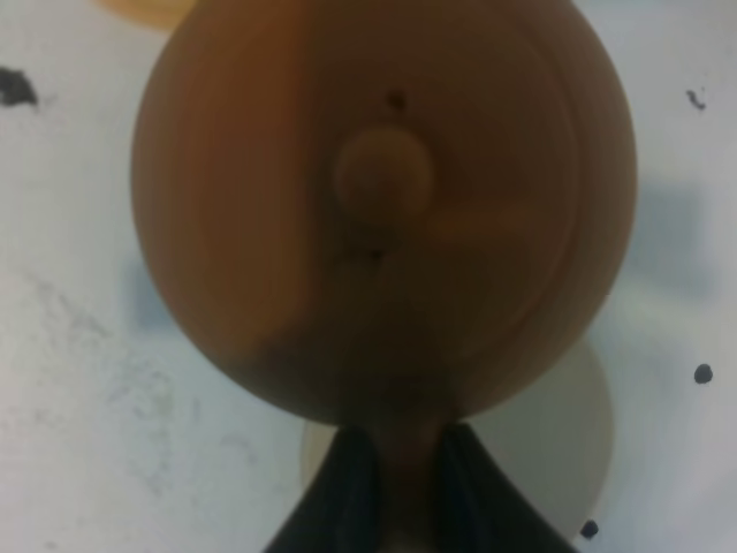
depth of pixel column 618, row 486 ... 261mm
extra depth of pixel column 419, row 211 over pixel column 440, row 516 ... 40mm
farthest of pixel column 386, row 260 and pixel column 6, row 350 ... pixel column 6, row 350
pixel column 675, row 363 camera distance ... 261mm
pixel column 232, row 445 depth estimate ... 217mm
